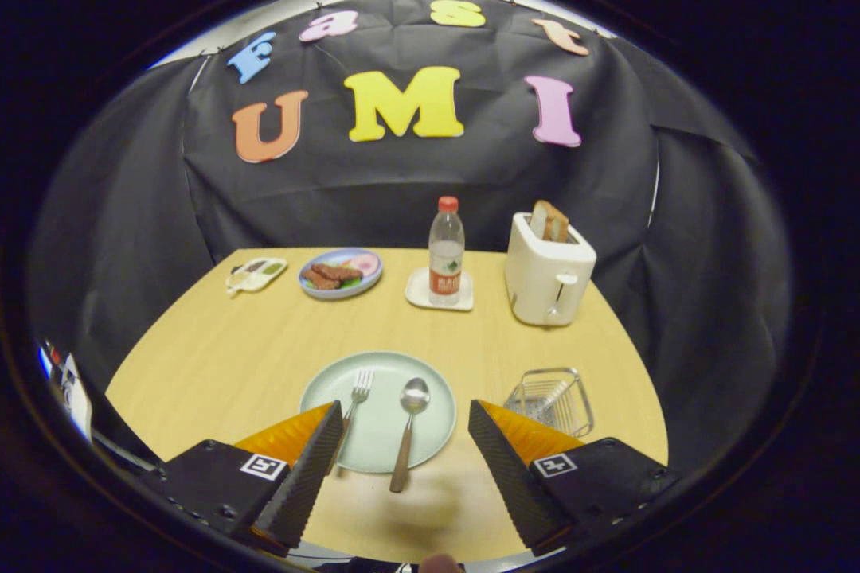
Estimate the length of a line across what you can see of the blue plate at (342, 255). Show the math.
Real size ~ 20.4 cm
Edges: (300, 284), (383, 263)
Size in the image = sqrt((383 - 300)**2 + (284 - 263)**2) = 86 px
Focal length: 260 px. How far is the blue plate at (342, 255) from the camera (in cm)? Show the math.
Distance = focal length * real size / size in the image = 260 * 20.4 / 86 = 61.7 cm
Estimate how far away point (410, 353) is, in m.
0.392
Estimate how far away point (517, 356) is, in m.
0.370
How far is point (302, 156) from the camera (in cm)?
64.6
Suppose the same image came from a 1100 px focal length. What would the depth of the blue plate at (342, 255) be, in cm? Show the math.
Distance = focal length * real size / size in the image = 1100 * 20.4 / 86 = 260.9 cm
